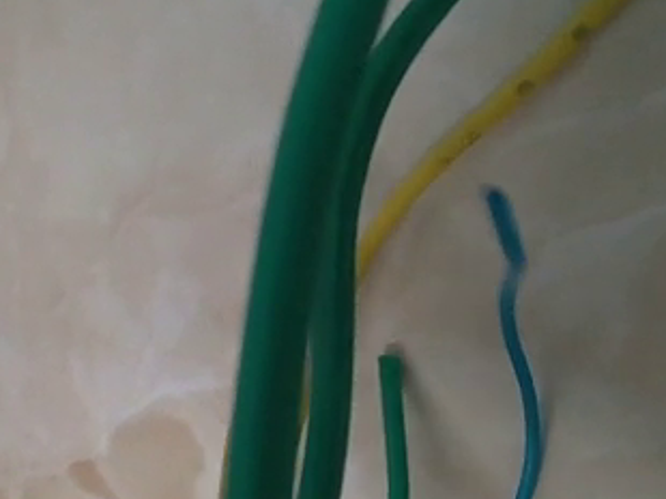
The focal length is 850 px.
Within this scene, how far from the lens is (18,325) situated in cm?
17.4

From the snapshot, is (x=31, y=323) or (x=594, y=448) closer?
(x=594, y=448)

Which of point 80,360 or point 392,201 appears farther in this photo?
point 80,360

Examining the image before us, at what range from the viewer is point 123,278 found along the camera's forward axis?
0.15 m

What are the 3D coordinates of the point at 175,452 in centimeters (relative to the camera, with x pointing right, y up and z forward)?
(-2.9, -3.7, 15.1)

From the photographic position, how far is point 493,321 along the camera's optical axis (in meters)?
0.11

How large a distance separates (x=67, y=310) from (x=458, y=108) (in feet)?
0.30

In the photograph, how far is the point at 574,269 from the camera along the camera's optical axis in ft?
0.35

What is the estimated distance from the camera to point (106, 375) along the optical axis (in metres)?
0.16

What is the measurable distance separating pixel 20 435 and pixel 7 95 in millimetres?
73

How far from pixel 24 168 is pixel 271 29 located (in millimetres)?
67

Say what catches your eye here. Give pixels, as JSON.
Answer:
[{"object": "green cables", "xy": [301, 308]}]

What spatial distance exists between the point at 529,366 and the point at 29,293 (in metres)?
0.11

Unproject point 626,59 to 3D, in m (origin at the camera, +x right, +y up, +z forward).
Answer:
(0.034, 0.022, 0.102)

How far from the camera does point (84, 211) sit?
0.16 metres

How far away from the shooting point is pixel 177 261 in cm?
14.5

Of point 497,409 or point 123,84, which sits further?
point 123,84

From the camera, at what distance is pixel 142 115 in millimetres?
146
